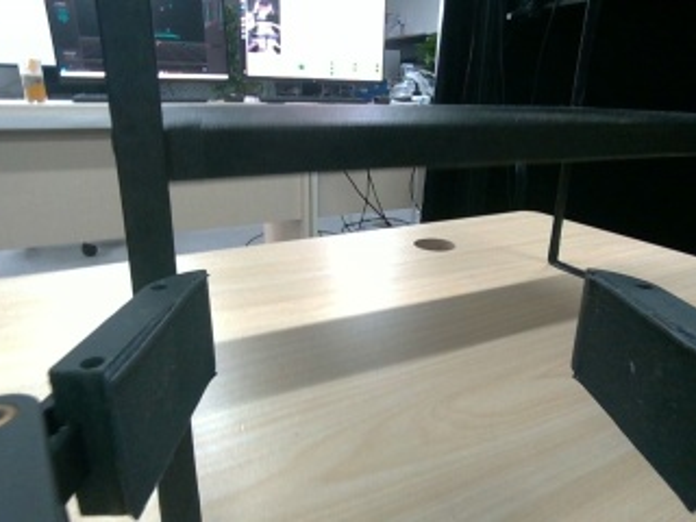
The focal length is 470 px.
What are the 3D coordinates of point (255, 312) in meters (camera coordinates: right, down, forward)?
(-0.067, 0.037, 0.343)

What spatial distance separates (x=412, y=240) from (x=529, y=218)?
0.651ft

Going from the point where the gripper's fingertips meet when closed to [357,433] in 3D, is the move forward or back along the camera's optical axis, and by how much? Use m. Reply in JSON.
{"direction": "forward", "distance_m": 0.111}

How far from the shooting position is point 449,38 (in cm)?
124.8

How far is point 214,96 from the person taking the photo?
164.8 cm

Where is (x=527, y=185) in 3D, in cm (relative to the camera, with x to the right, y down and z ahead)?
(50.5, -21.0, 131.6)

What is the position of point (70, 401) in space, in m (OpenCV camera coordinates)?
(-0.038, 0.019, 0.064)

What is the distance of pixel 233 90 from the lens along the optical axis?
1.674 metres

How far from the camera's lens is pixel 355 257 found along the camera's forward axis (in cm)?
45.8

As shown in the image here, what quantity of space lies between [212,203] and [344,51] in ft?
2.682

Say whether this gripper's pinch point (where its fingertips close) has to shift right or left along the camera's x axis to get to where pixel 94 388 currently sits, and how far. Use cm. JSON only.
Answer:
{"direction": "left", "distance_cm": 4.6}

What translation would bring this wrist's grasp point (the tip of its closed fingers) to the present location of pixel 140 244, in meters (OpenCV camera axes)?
(-0.062, -0.012, 0.002)

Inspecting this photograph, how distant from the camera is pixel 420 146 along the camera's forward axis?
0.473ft

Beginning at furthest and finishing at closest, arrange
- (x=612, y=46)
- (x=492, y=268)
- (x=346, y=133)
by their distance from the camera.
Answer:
(x=612, y=46) > (x=492, y=268) > (x=346, y=133)

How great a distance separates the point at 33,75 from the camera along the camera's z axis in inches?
55.30

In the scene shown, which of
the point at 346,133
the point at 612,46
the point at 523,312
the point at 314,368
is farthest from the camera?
the point at 612,46

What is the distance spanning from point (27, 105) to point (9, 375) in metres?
1.149

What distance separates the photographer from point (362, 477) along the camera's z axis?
19.9cm

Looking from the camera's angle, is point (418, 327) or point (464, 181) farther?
point (464, 181)

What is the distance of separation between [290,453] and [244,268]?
239 millimetres

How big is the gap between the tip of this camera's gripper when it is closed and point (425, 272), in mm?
315

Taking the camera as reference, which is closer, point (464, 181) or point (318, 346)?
point (318, 346)

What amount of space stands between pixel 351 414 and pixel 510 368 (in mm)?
104

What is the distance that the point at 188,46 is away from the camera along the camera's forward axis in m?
1.563

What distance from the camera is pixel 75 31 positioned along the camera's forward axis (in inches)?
56.13

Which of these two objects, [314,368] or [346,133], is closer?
[346,133]

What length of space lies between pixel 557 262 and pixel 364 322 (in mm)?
227
